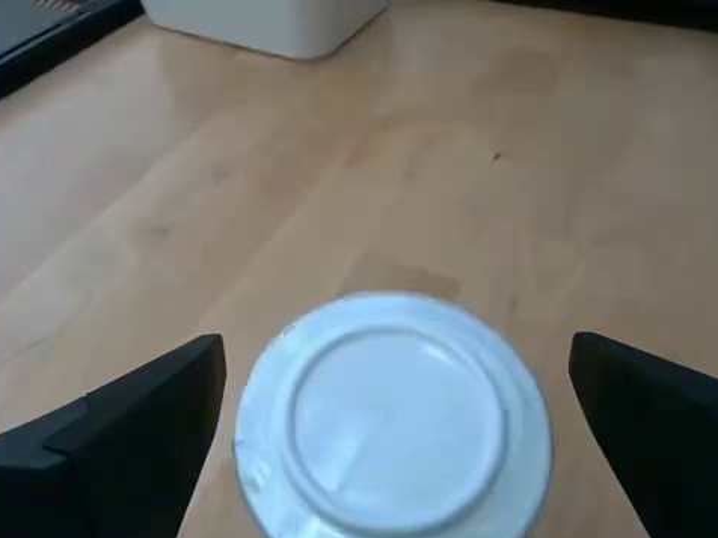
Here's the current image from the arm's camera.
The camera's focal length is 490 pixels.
Compute the depth of the white-lidded jar in camera coordinates.
0.064 meters
Quick one: lateral offset from the jaws to the white-lidded jar?
0.004 meters to the left
